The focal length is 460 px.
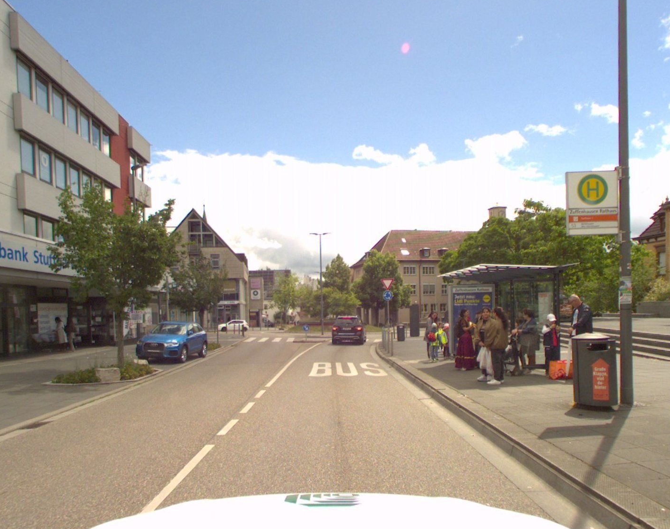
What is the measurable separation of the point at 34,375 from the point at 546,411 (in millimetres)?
13253

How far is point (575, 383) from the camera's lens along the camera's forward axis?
659cm

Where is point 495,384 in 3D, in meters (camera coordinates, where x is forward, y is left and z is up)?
(9.08, -3.18, -2.38)

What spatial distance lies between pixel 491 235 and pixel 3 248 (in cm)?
6242

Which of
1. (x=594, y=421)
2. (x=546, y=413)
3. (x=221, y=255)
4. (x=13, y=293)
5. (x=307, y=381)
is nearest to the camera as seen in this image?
(x=594, y=421)

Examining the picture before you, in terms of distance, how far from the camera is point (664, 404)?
21.3ft

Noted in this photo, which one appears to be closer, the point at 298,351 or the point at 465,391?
the point at 465,391

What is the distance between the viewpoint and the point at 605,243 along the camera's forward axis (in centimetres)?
2557

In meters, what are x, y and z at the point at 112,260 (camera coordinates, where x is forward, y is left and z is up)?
(14.55, 7.16, 0.11)

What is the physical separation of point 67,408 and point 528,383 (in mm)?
8973

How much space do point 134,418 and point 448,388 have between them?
5771 mm

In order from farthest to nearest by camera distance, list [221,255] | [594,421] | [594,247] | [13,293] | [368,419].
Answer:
[221,255] → [594,247] → [13,293] → [368,419] → [594,421]

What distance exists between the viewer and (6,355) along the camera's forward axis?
1853 centimetres

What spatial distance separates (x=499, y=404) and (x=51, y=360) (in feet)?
54.2

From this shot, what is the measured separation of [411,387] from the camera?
34.0 ft

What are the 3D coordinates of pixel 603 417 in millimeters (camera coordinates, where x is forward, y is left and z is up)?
(5895, -3461, -1973)

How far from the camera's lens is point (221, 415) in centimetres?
728

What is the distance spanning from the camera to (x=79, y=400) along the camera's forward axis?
9135mm

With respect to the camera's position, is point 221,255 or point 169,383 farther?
point 221,255

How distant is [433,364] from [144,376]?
8.43 meters

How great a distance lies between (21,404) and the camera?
866cm

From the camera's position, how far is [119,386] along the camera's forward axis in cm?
1121

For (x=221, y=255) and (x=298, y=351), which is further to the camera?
(x=221, y=255)
